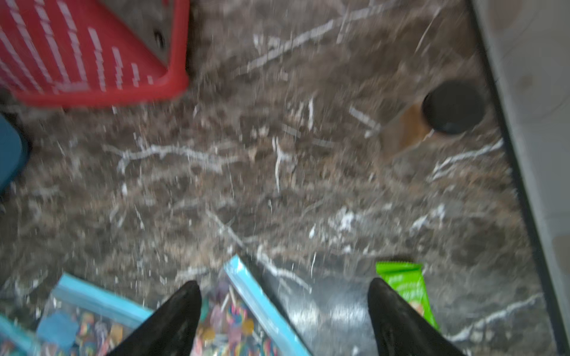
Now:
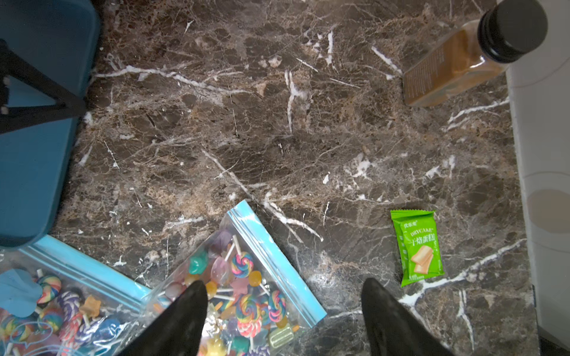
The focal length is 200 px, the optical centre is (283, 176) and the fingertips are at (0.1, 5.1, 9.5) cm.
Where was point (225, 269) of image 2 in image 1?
[221, 317]
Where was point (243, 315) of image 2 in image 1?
out of view
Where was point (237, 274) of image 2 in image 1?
[232, 322]
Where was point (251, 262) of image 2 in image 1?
[244, 312]
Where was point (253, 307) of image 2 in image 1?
[246, 354]
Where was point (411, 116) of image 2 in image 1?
[392, 168]
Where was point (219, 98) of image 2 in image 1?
[219, 165]
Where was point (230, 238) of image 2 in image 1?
[226, 289]
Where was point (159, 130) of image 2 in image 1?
[174, 196]
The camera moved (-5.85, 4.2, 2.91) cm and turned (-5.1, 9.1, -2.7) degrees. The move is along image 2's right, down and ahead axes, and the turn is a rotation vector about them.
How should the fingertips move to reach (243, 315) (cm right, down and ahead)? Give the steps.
Same point in image 1: out of view, so can't triangulate
Depth by eye: about 21.2 cm
Right of the camera: about -4.3 cm
Down from the camera: about 13.8 cm
From the fingertips = (right, down, depth) - fingertips = (-4.3, 13.8, 21.2) - (0.1, 5.1, 9.5) = (-4.4, 8.7, 11.7) cm
Between the fingers? no
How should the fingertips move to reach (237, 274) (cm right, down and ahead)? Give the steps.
Same point in image 1: (232, 322)
Lens distortion: small
Corrected for the turn = (232, 322) rotated by (5.1, -9.1, 2.7) degrees = (194, 300)
Shift in x = 194 - 237 = -43 px
Pixels from centre = 194 - 283 = -89 px
Depth = (focal length * move right - pixels from centre * move ahead) / shift = (200 * (-5.85) - (-89) * 2.91) / (-43) = (-1170 - (-258.99)) / (-43) = -911.01 / (-43) = 21.2 cm
Right of the camera: about -4.8 cm
Down from the camera: about 9.7 cm
From the fingertips = (right, down, depth) - fingertips = (-4.8, 9.7, 21.2) - (0.1, 5.1, 9.5) = (-4.9, 4.6, 11.7) cm
Between the fingers? no
